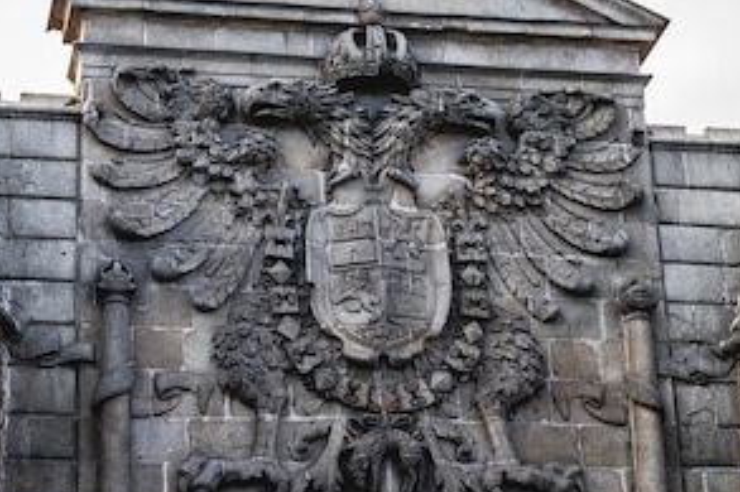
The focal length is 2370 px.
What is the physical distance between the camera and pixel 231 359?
625 inches

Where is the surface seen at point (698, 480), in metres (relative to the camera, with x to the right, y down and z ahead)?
(2.27, 1.62, 16.42)

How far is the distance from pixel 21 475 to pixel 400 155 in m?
3.52

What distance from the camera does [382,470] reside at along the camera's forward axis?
51.9 ft

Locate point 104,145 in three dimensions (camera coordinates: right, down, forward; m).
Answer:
(-1.85, -0.70, 16.45)

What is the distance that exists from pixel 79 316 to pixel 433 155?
286cm

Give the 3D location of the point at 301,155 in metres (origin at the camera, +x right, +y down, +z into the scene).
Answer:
(-0.48, -0.65, 16.78)

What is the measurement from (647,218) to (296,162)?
102 inches

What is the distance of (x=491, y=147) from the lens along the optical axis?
16846mm

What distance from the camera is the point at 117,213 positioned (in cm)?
1625

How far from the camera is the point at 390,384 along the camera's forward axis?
16.0 meters

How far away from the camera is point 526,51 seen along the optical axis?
17524mm

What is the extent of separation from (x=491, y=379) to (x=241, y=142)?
241 cm

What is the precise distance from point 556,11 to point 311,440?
3991mm

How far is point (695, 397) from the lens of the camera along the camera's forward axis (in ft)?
54.8

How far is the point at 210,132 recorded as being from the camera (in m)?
16.6

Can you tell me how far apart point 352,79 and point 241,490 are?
124 inches

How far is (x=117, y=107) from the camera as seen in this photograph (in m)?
16.6
